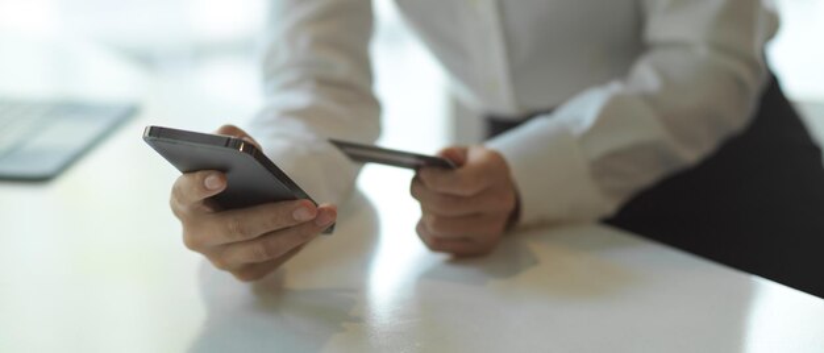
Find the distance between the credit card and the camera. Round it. Its depth is about 3 feet.
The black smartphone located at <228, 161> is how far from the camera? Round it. Depth: 3 feet.
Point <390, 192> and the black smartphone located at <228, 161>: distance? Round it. Somewhere around 1 foot.
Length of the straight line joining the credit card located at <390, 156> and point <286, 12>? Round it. approx 1 foot
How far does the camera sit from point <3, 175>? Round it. Roughly 4 feet from the viewpoint.
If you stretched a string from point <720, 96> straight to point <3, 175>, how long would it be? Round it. It's about 2 feet.
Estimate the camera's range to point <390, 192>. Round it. Estimated at 4 feet.
